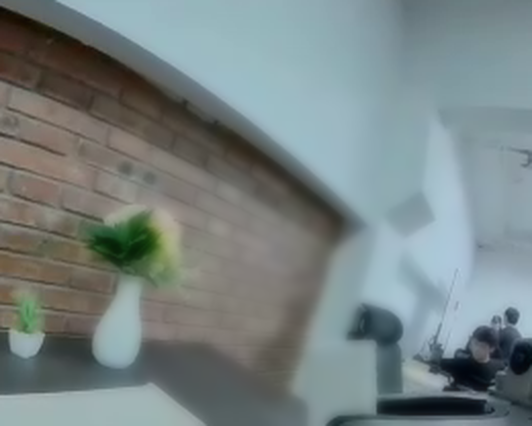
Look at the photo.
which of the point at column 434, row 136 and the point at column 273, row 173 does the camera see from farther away The point at column 434, row 136.
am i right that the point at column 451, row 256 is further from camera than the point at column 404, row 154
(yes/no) Yes.
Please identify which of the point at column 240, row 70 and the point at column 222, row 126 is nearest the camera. The point at column 240, row 70.
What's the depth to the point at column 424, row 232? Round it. Approx. 2.4 m.
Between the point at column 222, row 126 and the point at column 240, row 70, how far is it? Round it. Approx. 0.2 m.
